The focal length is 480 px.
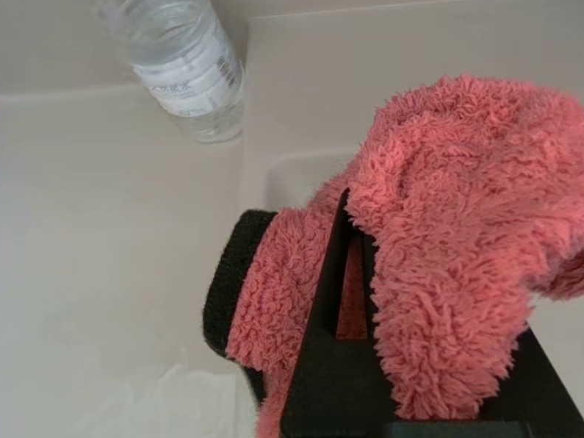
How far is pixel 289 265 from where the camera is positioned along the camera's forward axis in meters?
0.109

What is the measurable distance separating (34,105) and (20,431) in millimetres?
265

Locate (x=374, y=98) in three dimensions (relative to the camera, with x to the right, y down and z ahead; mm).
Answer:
(57, -84, 323)

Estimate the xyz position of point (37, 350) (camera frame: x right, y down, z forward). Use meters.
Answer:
(-0.176, 0.092, 0.354)

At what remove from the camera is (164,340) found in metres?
0.338

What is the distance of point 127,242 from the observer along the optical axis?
14.73 inches

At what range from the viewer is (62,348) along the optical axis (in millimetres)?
351

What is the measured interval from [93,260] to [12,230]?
79 millimetres

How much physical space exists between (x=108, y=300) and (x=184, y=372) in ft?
0.264

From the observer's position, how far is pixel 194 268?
35.3 cm

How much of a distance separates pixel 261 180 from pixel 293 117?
0.052 metres

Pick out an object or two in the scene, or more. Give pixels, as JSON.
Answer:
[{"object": "towel", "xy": [471, 239]}, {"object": "water bottle", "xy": [178, 49]}]

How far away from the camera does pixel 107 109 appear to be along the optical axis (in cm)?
42.4

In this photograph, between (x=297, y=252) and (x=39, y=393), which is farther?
(x=39, y=393)

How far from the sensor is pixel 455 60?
12.74 inches

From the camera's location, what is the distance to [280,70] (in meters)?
0.350

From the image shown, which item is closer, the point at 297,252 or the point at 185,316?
the point at 297,252

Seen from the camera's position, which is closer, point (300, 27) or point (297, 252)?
point (297, 252)
